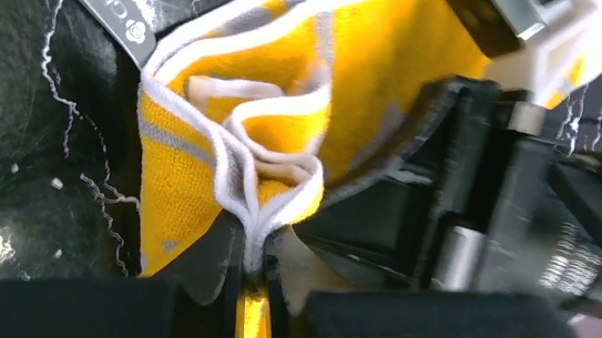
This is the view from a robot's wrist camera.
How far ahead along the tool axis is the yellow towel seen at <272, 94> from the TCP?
41 mm
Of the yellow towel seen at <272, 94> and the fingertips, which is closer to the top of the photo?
the yellow towel seen at <272, 94>
